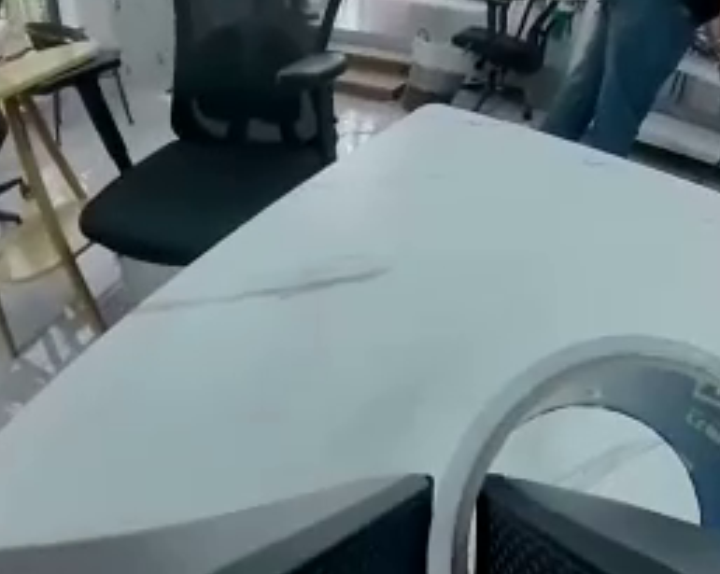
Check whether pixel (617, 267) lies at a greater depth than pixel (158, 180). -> No.
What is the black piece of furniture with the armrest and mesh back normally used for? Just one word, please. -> Sitting
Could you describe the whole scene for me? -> A gripper is working over a white table with faint grey marbling, with a ring-shaped item at its jaws. A black office chair stands beside the table, and a wooden-legged piece of furniture is off to the left. In the background, someone in blue jeans stands near another dark chair and a light-coloured basket on a shiny floor.
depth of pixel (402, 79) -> That's 2.728 m.
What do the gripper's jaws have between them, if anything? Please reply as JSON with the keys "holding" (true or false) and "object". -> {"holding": true, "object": "ring-shaped object that looks like a roll of tape"}
